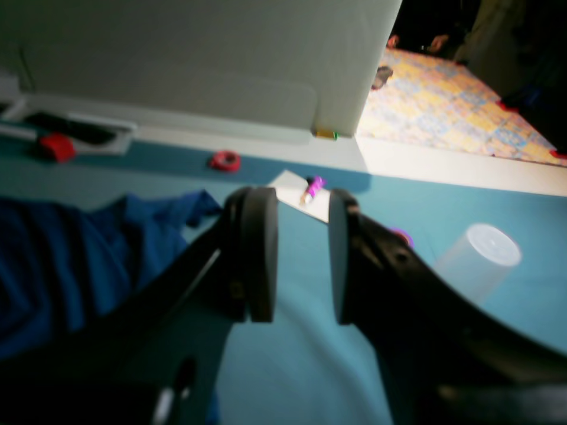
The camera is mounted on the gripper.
(1) If I'm looking through this camera, how far away is the t-shirt located at (x=10, y=266)? Measure in meters. Reply in plain English.
Solution: Roughly 0.384 m.
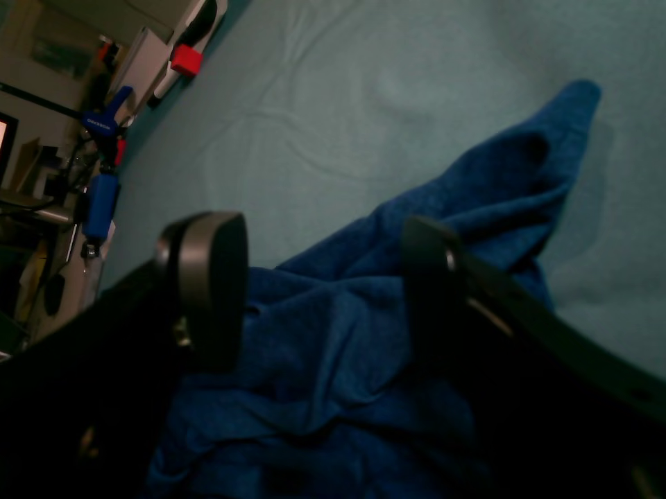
(2) If I'm looking through this camera, how far away is point (x=517, y=70)? Measure in meters. Reply in plain English.
Solution: Roughly 0.183 m.
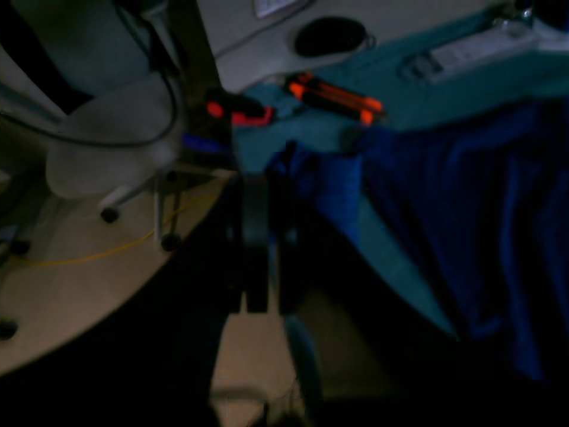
(3) If I'm looking through this camera, how far away is point (x=243, y=126)? Measure in meters. Reply in plain English.
Solution: Roughly 0.466 m.
